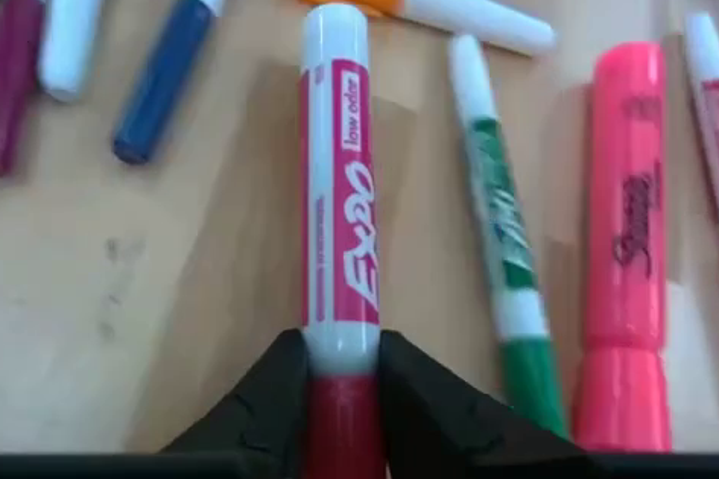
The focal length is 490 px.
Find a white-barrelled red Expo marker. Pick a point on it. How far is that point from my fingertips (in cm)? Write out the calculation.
Where the fingertips would meet: pixel (344, 357), depth ≈ 11.0 cm
White-barrelled red Expo marker: pixel (338, 253), depth ≈ 9.5 cm
Forward = object depth - fingertip depth = 9.5 - 11.0 = -1.5 cm
Right of the fingertips ≈ -0.2 cm
Down from the fingertips ≈ -2.3 cm
Total distance = sqrt(forward^2 + right^2 + down^2) = sqrt((-1.5)^2 + (-0.2)^2 + (-2.3)^2) = 2.8 cm
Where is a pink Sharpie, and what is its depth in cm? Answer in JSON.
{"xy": [627, 253], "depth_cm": 12.0}
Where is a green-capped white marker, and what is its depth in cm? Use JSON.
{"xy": [503, 242], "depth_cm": 11.6}
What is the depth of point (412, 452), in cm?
7.6
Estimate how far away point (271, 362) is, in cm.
8.7
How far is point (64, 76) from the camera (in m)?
0.110
